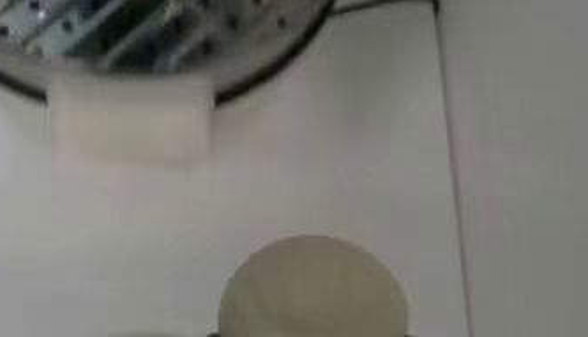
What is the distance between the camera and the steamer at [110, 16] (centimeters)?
37.3 cm
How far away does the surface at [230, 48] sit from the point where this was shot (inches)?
15.2 in
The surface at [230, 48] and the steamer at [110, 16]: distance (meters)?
0.078 m
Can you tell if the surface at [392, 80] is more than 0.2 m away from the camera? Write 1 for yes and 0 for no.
1
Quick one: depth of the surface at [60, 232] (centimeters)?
46.9 cm
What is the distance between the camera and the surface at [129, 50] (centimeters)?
37.1 cm
